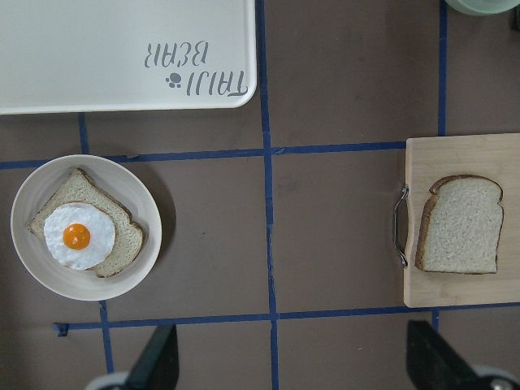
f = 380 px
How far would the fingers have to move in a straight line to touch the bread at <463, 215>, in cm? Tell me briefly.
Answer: The distance from the fingertips to the bread at <463, 215> is 42.8 cm.
